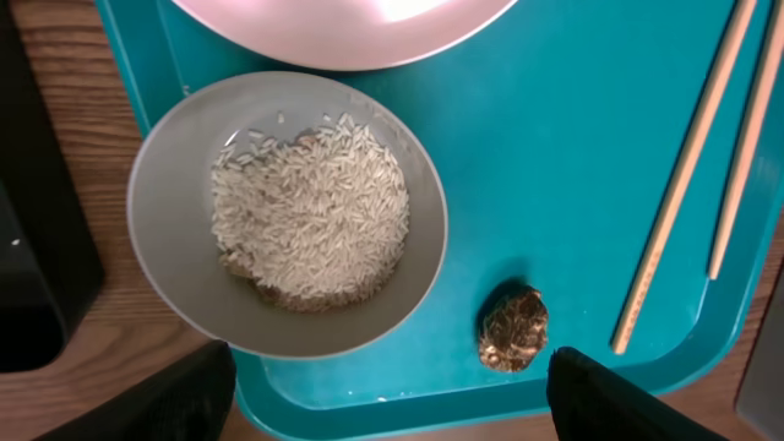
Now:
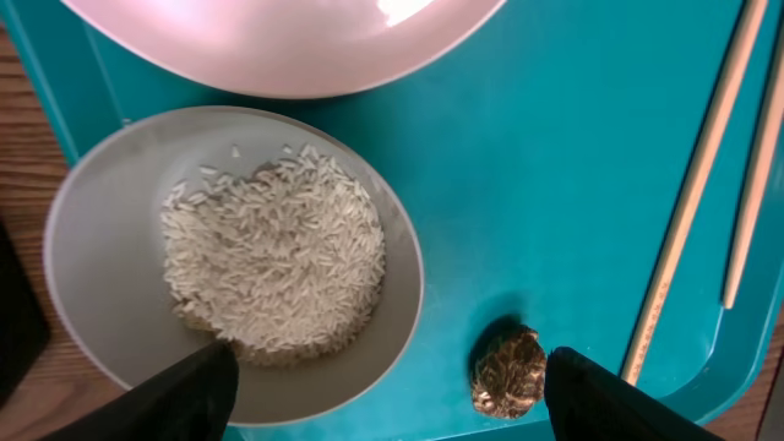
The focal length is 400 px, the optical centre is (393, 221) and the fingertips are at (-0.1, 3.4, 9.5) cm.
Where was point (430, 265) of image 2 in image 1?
[452, 224]
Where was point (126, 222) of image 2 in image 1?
[184, 178]
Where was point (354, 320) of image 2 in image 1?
[380, 272]
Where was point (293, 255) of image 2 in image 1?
[329, 211]
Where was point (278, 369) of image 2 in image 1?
[310, 314]
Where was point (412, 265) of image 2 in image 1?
[437, 222]
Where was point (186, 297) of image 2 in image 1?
[230, 248]
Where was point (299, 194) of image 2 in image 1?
[336, 157]
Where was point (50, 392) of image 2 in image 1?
[102, 334]
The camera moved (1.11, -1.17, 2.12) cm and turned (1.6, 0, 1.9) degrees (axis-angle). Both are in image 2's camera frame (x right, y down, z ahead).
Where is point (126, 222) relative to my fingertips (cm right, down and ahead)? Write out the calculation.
In image 1: (184, 178)
Lens distortion: small
Corrected for the turn = (184, 178) rotated by (-1.6, 0, -1.9) degrees = (183, 196)
Parallax in x = 183 - 126 = 57 px
Pixels from centre = 183 - 393 = -210 px
Depth = (focal length · move right - pixels from centre · move ahead) / parallax = (400 · 1.11 - (-210) · 2.12) / 57 = (444 - (-445.2)) / 57 = 889.2 / 57 = 15.6 cm
Right of the camera = (x - centre x) · depth / focal length = (126 - 393) · 15.6 / 400 = -10.4 cm
Down from the camera = (y - centre y) · depth / focal length = (222 - 221) · 15.6 / 400 = 0.0 cm
Offset = (right, down, depth) - fingertips = (-10.4, 0.0, 15.6) - (-0.1, 3.4, 9.5) = (-10.3, -3.4, 6.1) cm
Would the fingertips close on that exact spot? no
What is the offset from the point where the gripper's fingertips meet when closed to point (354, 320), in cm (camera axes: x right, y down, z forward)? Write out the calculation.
In image 1: (380, 272)
Lens distortion: small
Corrected for the turn = (380, 272) rotated by (-1.6, 0, -1.9) degrees = (382, 284)
Parallax in y = 284 - 320 = -36 px
Pixels from centre = 284 - 221 = 63 px
Depth = (focal length · move down - pixels from centre · move ahead) / parallax = (400 · (-1.17) - 63 · 2.12) / (-36) = (-468 - 133.56) / (-36) = -601.56 / (-36) = 16.7 cm
Right of the camera = (x - centre x) · depth / focal length = (354 - 393) · 16.7 / 400 = -1.6 cm
Down from the camera = (y - centre y) · depth / focal length = (320 - 221) · 16.7 / 400 = 4.1 cm
Offset = (right, down, depth) - fingertips = (-1.6, 4.1, 16.7) - (-0.1, 3.4, 9.5) = (-1.5, 0.7, 7.2) cm
Would the fingertips close on that exact spot? no
